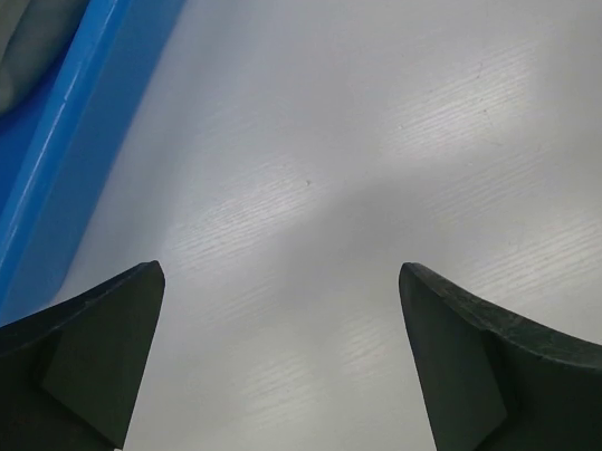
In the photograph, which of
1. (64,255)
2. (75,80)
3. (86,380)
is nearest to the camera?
(86,380)

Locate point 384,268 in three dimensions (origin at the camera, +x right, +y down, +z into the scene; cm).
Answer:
(6.2, 3.2, 33.2)

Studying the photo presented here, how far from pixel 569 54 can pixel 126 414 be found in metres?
0.368

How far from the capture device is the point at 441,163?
32.9 centimetres

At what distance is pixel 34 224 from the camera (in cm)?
23.5

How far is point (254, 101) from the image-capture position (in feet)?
1.091

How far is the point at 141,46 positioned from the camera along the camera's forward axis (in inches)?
11.33

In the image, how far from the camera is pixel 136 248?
1.110 ft

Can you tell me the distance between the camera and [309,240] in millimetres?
331

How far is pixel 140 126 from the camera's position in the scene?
0.336m

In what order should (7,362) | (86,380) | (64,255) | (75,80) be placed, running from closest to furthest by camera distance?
(7,362) → (86,380) → (75,80) → (64,255)

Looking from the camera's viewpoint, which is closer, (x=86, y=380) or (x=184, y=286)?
(x=86, y=380)

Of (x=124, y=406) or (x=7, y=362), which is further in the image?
(x=124, y=406)

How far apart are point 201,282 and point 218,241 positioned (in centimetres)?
3.5

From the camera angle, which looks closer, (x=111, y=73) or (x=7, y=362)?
(x=7, y=362)

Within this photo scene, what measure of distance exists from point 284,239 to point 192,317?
0.308 ft

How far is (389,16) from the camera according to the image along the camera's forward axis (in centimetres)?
32.8

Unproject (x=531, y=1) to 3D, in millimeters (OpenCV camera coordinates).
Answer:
(171, -167, 325)

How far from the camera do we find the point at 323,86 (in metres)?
0.331

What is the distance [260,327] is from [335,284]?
0.219ft

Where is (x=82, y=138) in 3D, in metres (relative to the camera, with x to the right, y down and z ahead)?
(-0.131, -0.052, 0.259)

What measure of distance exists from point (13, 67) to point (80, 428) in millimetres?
308

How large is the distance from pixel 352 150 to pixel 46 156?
202 mm
